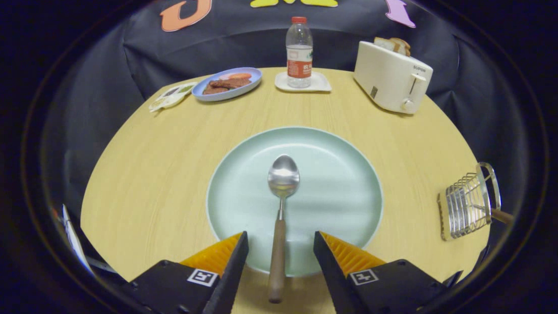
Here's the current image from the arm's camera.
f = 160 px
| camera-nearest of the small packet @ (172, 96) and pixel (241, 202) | pixel (241, 202) |
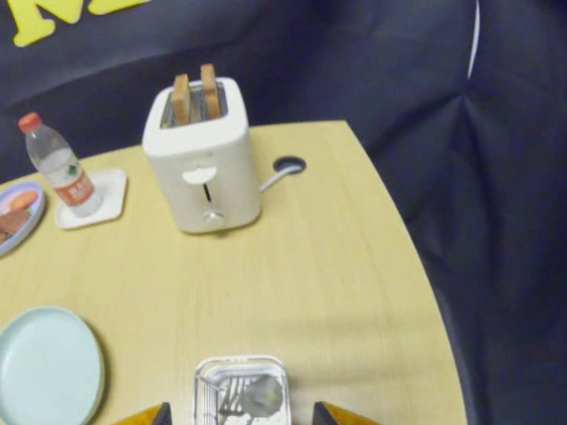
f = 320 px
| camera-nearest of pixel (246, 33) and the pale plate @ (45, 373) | the pale plate @ (45, 373) |
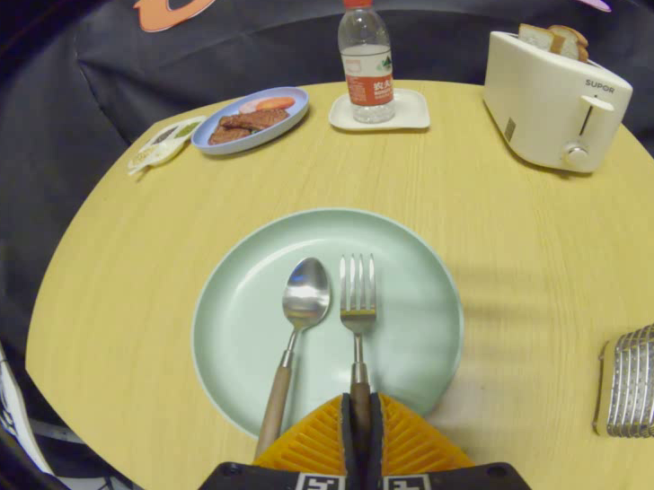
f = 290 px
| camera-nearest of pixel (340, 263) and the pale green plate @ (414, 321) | the pale green plate @ (414, 321) |
